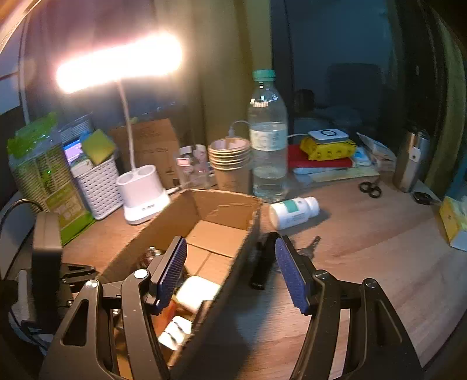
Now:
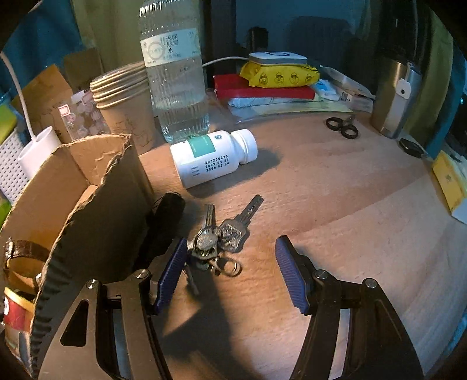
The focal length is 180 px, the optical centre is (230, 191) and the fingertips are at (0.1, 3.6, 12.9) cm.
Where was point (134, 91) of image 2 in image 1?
[244, 163]
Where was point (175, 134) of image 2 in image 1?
[262, 192]
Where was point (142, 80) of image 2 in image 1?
[248, 155]
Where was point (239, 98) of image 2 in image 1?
[302, 167]
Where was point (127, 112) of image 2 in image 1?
[237, 175]
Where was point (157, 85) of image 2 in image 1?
[261, 162]
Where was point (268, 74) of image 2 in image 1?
[322, 151]
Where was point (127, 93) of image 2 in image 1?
[240, 164]
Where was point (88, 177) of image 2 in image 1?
[202, 214]
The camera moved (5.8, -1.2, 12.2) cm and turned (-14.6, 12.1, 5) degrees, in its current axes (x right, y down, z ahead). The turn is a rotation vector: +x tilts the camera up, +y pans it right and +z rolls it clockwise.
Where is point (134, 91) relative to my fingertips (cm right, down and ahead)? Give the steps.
Match in image 1: (244, 163)
Lens distortion: too large to triangulate
Estimated depth ≈ 15.0 cm
Right of the camera ≈ -10.2 cm
Down from the camera ≈ -10.6 cm
Offset = (right, down, depth) − fingertips = (-10.2, -10.6, 15.0) − (0.1, 3.6, 12.9) = (-10.3, -14.2, 2.1) cm
Between the fingers? no
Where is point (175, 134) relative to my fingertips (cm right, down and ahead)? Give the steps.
Match in image 1: (262, 192)
Lens distortion: too large to triangulate
Estimated depth ≈ 20.8 cm
Right of the camera ≈ -6.8 cm
Down from the camera ≈ -7.0 cm
Offset = (right, down, depth) − fingertips = (-6.8, -7.0, 20.8) − (0.1, 3.6, 12.9) = (-6.9, -10.6, 7.9) cm
Between the fingers? no
